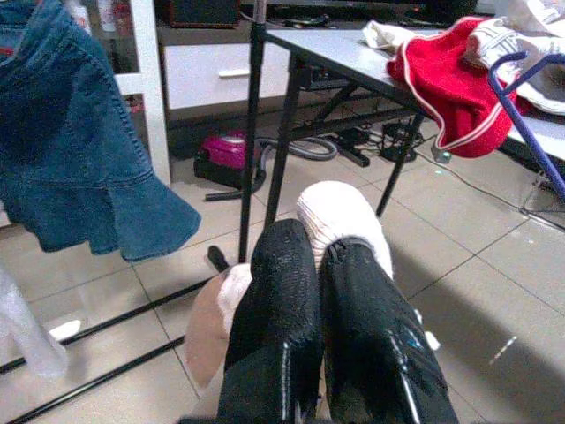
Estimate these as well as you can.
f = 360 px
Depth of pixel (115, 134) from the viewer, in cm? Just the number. 43.4
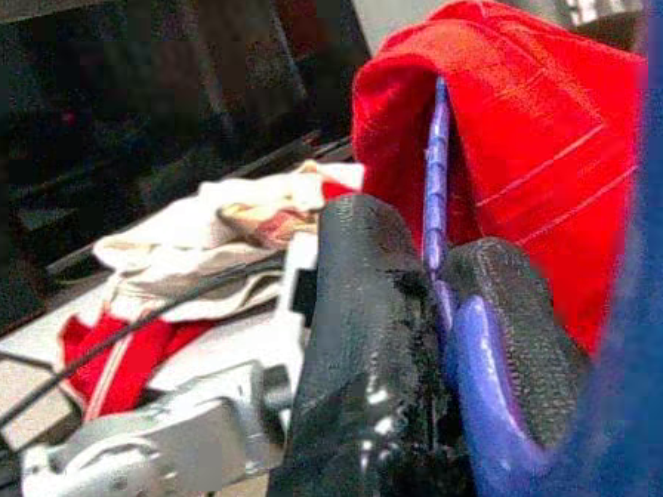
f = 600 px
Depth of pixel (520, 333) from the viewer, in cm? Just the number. 6.5
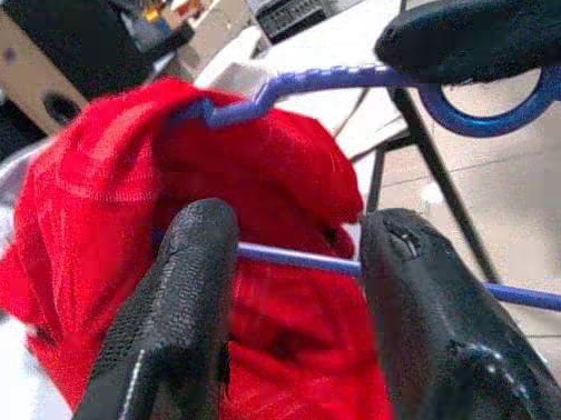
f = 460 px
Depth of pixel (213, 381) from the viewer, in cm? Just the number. 6.5
